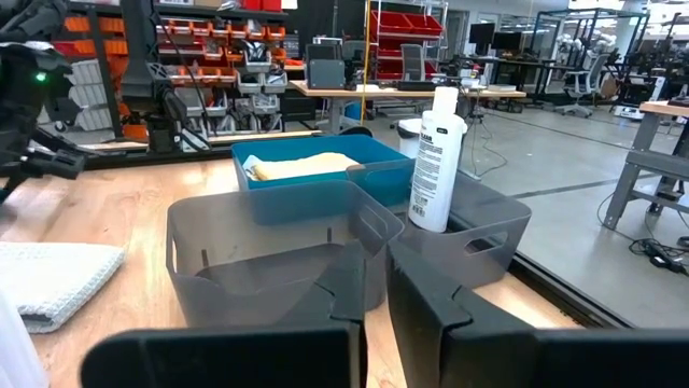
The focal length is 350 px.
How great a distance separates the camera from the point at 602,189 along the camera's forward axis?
2949 mm

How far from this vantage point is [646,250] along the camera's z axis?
203.5 cm

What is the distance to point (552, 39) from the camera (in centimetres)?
497.5

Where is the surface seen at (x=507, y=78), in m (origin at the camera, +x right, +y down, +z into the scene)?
(2.422, -1.786, 5.203)

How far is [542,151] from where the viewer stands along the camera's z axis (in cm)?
394.2

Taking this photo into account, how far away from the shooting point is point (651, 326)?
1.489 meters

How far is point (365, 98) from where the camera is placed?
95.01 inches

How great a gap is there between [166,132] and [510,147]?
408.7 cm

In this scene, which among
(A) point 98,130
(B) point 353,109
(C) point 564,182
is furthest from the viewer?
(B) point 353,109

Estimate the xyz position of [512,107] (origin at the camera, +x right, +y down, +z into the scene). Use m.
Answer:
(2.825, -1.523, 5.878)

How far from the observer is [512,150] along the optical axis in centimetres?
390.5

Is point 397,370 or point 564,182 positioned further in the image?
point 564,182

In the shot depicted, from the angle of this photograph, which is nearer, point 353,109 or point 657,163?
point 657,163

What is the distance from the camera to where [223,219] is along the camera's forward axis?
36.5cm

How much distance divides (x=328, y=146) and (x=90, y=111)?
8.424 feet

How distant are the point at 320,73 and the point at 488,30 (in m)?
3.578

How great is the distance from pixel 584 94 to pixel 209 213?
6318 millimetres
